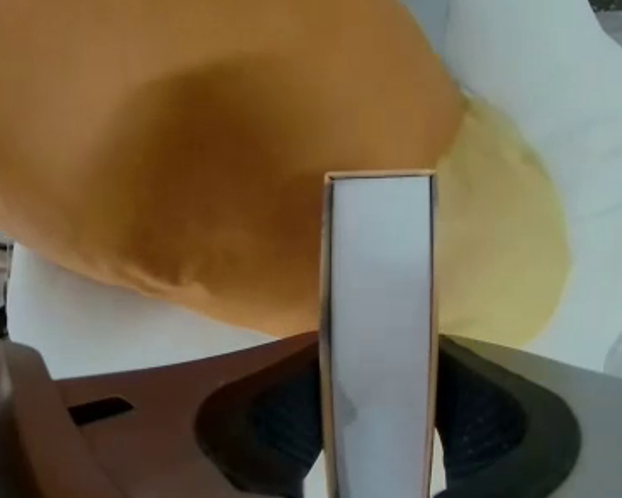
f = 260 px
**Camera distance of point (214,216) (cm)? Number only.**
17.5

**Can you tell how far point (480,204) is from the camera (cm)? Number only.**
23.7

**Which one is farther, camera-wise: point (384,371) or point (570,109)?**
point (570,109)

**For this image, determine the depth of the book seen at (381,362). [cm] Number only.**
8.1

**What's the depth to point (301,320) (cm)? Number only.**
24.4

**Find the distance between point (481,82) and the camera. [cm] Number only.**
23.2

